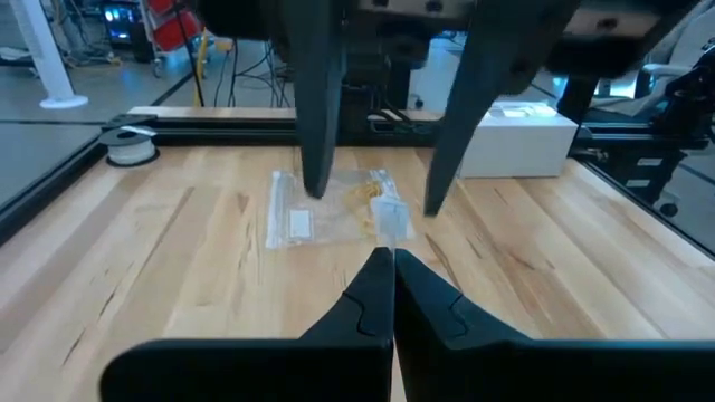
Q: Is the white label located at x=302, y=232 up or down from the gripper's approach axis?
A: down
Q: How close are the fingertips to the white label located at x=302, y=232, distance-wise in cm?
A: approximately 28.5 cm
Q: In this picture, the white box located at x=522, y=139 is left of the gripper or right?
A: right
